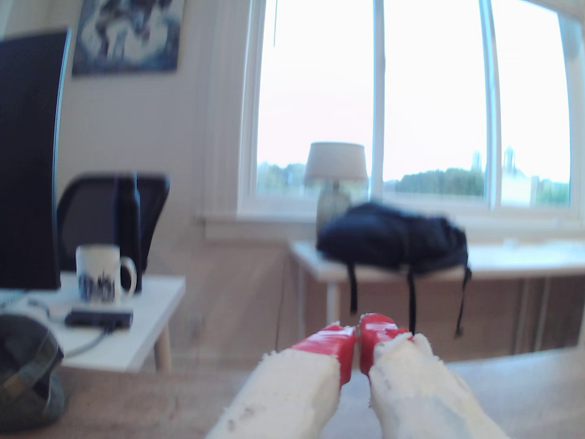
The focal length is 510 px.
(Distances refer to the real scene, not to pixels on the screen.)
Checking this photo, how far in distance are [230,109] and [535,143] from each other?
145.8cm

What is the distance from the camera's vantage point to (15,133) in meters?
0.70

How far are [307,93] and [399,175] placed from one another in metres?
0.53

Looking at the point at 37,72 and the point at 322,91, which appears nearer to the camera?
the point at 37,72

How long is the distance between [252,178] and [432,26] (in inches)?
43.06

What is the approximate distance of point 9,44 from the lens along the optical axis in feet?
2.24

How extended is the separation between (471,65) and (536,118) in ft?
1.43

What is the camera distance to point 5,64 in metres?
0.69

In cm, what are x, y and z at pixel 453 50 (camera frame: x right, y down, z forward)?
(74.2, -79.6, 212.0)

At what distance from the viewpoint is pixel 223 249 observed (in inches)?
77.13

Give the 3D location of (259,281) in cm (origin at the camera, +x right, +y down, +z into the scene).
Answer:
(-13.1, 24.9, 199.3)

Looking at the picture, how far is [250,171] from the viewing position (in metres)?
2.00

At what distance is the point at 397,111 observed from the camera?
6.867ft

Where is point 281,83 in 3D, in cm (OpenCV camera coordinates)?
(-4.7, -56.0, 199.6)

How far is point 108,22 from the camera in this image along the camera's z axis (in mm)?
1805

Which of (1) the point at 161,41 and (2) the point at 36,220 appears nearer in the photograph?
(2) the point at 36,220

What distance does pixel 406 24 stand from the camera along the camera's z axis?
2.08 m

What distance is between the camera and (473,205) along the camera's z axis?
2.16 metres

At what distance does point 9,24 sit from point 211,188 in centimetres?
126.7

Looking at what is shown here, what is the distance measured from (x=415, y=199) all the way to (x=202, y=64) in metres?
1.07
